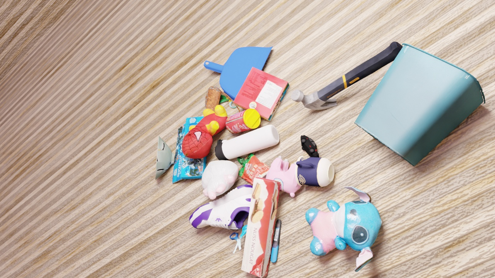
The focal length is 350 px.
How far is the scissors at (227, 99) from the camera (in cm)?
134.4
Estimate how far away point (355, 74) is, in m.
0.962
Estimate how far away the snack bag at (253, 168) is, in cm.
115.7
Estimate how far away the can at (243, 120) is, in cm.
120.2
